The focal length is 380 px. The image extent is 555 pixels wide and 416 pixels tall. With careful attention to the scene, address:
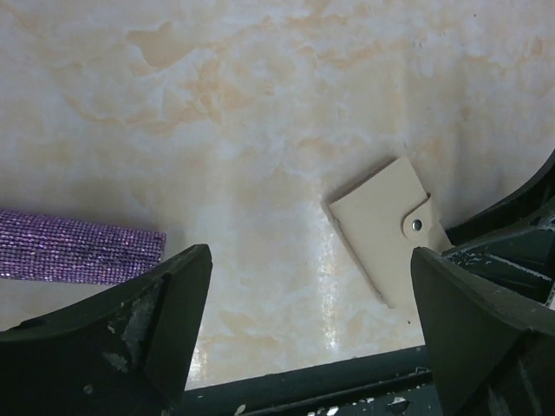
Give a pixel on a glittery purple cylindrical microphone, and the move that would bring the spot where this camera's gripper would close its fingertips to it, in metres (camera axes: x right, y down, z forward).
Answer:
[38, 243], offset (-0.143, 0.000, 0.067)

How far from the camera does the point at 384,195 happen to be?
293 mm

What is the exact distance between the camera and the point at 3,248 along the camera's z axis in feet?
0.691

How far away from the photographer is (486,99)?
333 millimetres

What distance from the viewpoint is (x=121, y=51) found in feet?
0.836

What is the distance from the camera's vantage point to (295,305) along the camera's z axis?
293 mm

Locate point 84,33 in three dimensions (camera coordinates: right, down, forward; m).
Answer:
(-0.123, -0.112, 0.249)

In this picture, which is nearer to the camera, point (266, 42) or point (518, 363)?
point (518, 363)

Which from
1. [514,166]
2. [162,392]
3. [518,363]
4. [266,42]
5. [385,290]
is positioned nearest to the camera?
[518,363]

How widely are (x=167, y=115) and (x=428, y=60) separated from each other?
0.223 m

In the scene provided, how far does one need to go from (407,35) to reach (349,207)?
15.7 centimetres

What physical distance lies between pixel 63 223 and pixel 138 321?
0.163 meters

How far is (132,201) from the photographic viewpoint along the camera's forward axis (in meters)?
0.260

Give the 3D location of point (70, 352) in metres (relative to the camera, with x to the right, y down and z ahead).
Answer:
(-0.036, 0.025, 0.067)

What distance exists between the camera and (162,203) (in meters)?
0.265

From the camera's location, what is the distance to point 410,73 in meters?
0.311

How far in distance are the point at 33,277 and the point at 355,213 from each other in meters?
0.213

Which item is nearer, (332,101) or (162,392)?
(162,392)
